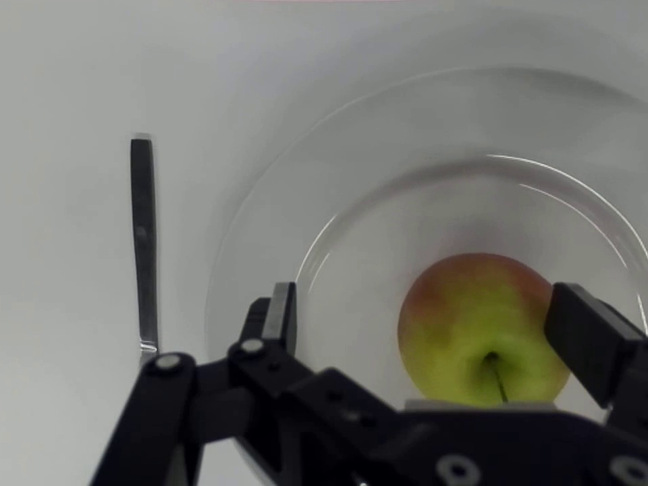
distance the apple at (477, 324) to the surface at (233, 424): 3.8 inches
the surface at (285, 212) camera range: 8.6 inches
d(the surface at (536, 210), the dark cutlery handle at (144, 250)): 7.8 inches
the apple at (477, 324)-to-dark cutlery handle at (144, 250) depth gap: 3.1 inches
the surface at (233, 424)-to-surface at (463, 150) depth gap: 3.9 inches
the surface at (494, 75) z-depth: 7.7 inches
